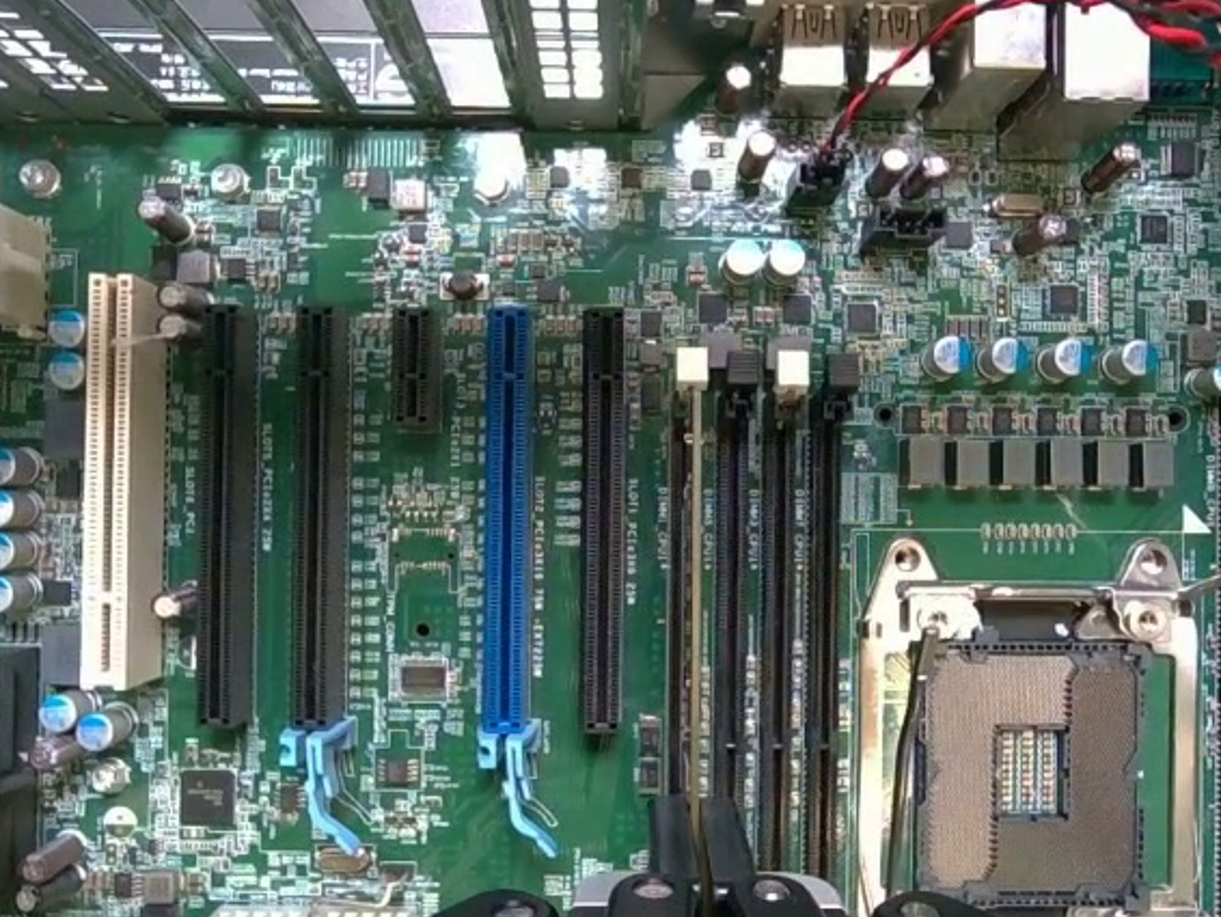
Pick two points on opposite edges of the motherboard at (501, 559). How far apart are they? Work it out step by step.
Physical span: about 26.8 cm
Opposite edges: (22, 567), (1217, 549)
Span in the image = sqrt((1217 - 22)^2 + (567 - 549)^2) = 1195 px
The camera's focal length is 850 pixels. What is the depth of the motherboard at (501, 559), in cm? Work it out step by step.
Distance = focal length * physical span / span in the image = 850 * 26.8 / 1195 = 19.1 cm
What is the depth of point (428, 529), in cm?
18.9
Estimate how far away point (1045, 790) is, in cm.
18.9
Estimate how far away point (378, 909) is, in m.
0.185
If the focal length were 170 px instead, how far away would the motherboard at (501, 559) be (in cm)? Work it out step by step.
Distance = focal length * physical span / span in the image = 170 * 26.8 / 1195 = 3.8 cm
